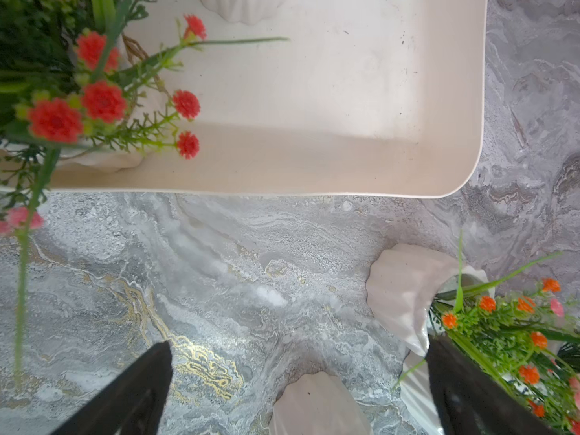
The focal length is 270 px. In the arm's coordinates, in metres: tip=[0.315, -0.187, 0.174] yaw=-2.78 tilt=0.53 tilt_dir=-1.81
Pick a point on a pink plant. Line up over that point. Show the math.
Pink plant: at (17, 216)
Where the gripper would land: (246, 255)
Error right in the image: about -0.097 m
Error up in the image: about 0.046 m
Image right, in the arm's axes = (cos(yaw), sin(yaw)) = (cos(-2.78), sin(-2.78)) = (-0.935, -0.354)
Image up, in the arm's axes = (-sin(yaw), cos(yaw)) = (0.354, -0.935)
Move = error right * image right + error up * image up = -0.097 * (-0.935, -0.354) + 0.046 * (0.354, -0.935) = (0.107, -0.009) m
Goal = tip + move = (0.315, -0.187) + (0.107, -0.009) = (0.422, -0.196) m
Length of the move = sqrt(0.107^2 + (-0.009)^2) = 0.107 m
Lined up already (within 0.02 m)? 0.107 >= 0.02, so no
